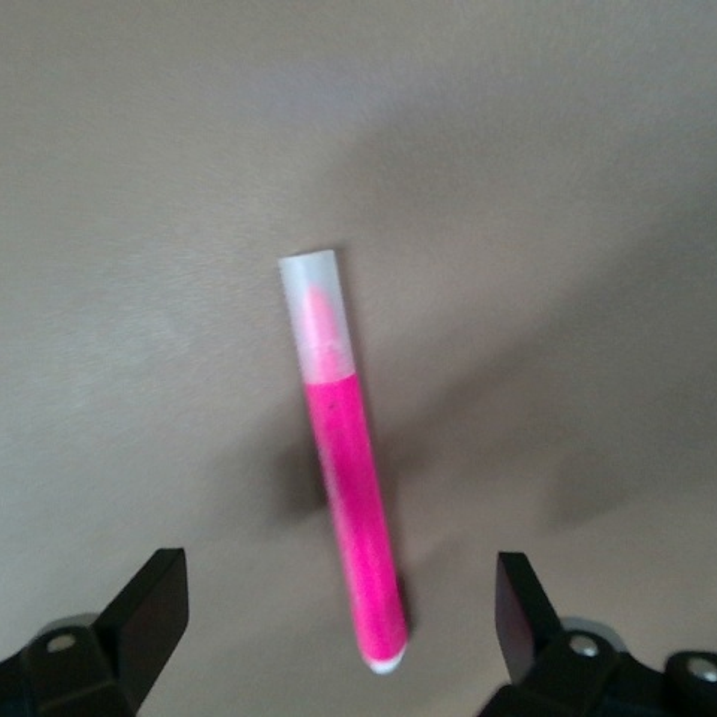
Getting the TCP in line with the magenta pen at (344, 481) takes 0 in left and 1 in up.
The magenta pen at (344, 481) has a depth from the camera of 7 in.
